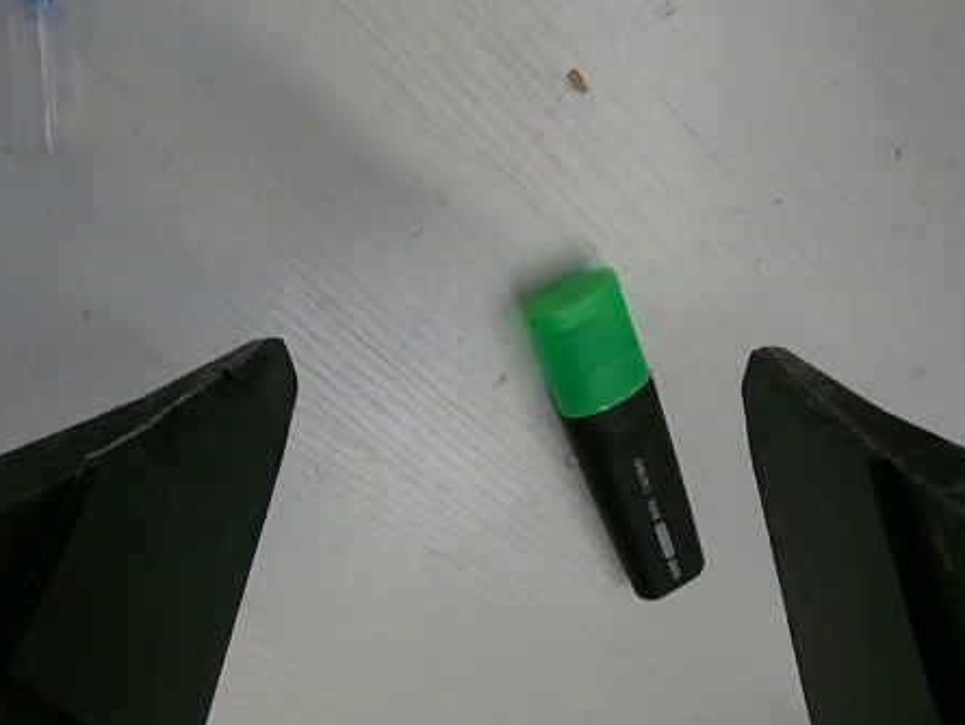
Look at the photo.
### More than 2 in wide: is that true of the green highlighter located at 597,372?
No

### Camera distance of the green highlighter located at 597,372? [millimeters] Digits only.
218

